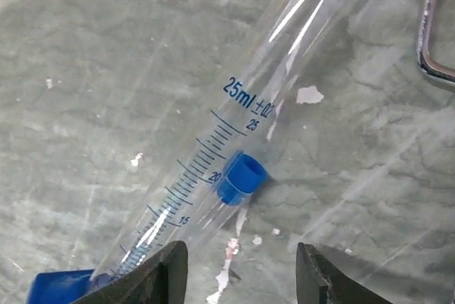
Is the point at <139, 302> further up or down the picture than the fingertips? down
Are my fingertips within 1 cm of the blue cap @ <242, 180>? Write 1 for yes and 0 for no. 0
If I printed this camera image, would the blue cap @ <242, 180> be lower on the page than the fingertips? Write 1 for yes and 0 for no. 0
